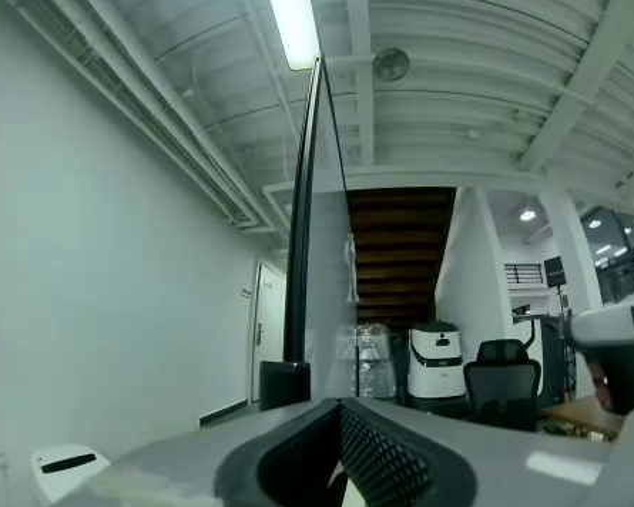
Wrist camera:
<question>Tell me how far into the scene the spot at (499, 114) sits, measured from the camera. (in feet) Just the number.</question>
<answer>4.2</answer>
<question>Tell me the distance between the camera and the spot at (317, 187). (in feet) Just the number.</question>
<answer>0.8</answer>
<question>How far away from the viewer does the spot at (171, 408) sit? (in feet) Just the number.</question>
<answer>4.3</answer>
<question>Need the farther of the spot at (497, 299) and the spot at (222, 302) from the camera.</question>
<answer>spot at (222, 302)</answer>
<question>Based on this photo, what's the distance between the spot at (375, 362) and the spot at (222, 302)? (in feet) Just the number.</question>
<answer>5.9</answer>
